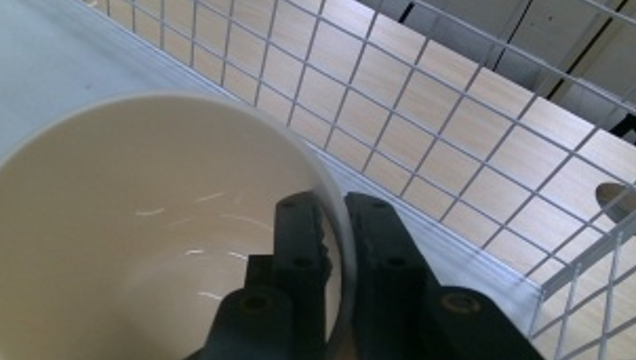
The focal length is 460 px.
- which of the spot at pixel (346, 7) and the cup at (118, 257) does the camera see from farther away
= spot at pixel (346, 7)
